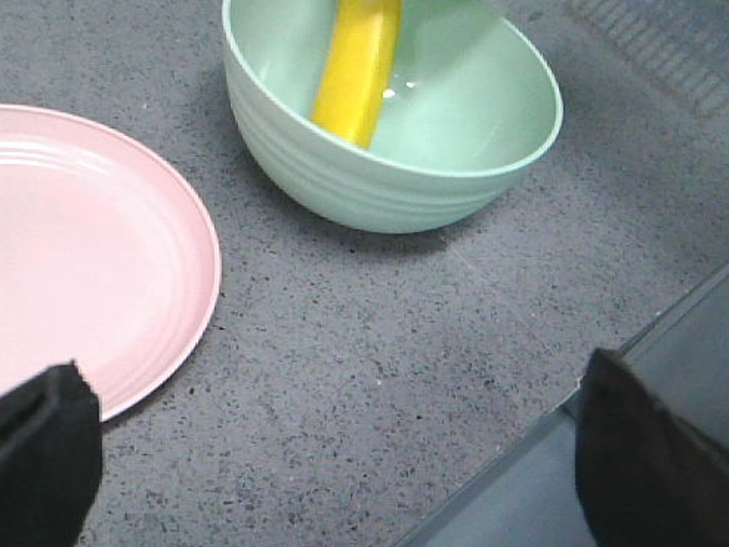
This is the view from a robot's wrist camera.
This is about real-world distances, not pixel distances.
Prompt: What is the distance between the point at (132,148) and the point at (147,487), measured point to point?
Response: roughly 18.6 cm

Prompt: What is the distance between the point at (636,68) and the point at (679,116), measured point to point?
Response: roughly 6.6 cm

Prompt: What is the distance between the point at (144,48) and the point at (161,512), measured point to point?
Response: roughly 32.0 cm

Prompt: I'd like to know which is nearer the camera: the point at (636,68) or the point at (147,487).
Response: The closer one is the point at (147,487).

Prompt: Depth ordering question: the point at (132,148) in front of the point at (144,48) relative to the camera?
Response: Yes

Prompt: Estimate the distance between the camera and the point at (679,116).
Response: Estimated at 64.0 cm.

